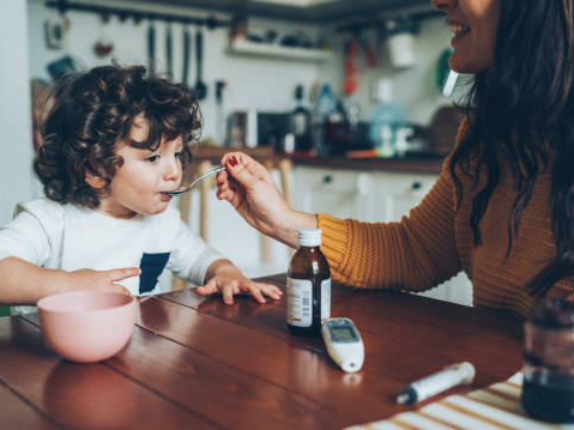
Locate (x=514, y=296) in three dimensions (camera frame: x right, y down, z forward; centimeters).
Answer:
(38, 14, 102)

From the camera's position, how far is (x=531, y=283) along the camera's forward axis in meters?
0.95

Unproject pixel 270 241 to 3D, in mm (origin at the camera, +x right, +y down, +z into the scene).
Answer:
(-90, 142, 3348)

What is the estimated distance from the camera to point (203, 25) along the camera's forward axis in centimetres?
355

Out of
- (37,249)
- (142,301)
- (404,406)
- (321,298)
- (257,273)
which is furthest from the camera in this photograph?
(257,273)

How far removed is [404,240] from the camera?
126cm

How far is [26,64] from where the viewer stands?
2.46 meters

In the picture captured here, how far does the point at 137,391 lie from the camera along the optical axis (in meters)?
0.68

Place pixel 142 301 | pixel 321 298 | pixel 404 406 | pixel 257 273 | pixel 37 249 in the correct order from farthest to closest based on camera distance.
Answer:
1. pixel 257 273
2. pixel 37 249
3. pixel 142 301
4. pixel 321 298
5. pixel 404 406

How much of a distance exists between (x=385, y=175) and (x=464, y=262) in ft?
5.24

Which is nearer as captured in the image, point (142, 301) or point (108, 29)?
point (142, 301)

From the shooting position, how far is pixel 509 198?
1.07 metres

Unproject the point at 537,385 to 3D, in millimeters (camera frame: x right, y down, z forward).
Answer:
(241, 164, 589)

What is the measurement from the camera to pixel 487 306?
1091 mm

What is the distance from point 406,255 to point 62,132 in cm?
81

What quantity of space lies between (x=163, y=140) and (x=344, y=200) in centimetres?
175

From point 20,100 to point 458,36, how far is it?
192 cm

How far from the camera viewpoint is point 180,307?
1046 millimetres

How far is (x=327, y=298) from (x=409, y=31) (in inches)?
111

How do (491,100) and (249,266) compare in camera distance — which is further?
(249,266)

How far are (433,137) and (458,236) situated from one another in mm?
2191

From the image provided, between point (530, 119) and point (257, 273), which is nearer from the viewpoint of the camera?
point (530, 119)

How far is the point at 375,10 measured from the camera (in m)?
3.63
